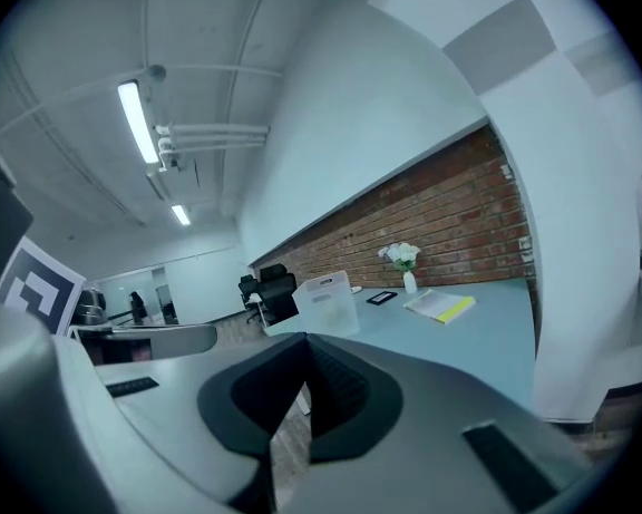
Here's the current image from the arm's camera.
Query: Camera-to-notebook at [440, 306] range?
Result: 598mm
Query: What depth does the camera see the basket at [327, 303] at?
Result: 664mm
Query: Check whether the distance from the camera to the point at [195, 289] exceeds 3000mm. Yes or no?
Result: yes
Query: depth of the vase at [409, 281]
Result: 888mm
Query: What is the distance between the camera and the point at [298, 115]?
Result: 1210mm
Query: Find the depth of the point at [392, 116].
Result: 643mm
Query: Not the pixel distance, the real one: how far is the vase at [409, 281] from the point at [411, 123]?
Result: 811mm
